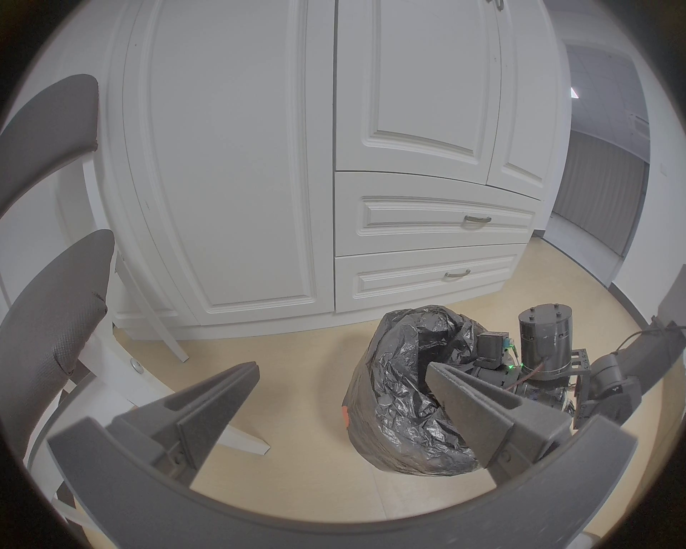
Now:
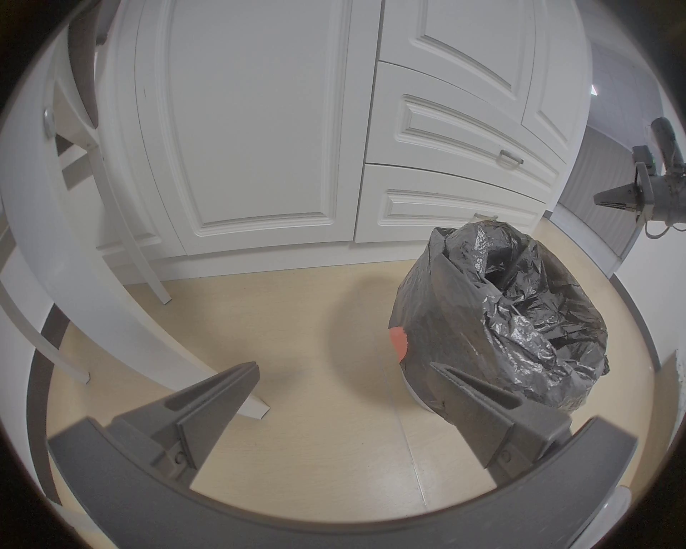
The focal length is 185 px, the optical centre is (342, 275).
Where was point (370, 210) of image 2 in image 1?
[345, 288]
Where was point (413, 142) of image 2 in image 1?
[375, 233]
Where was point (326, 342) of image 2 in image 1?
[313, 397]
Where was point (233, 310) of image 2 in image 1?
hidden
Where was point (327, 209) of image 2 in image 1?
[309, 292]
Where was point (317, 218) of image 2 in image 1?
[302, 298]
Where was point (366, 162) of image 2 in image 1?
[335, 256]
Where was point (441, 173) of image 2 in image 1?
[405, 251]
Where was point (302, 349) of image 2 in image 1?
[294, 402]
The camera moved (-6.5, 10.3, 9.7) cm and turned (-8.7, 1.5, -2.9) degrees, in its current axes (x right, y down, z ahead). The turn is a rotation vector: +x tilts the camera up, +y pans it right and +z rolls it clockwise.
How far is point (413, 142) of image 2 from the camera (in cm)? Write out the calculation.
In image 1: (375, 233)
Lens distortion: too large to triangulate
Depth by eye ≈ 29.2 cm
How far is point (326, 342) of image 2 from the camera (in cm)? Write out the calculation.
In image 1: (313, 397)
Lens distortion: too large to triangulate
Depth by eye ≈ 34.3 cm
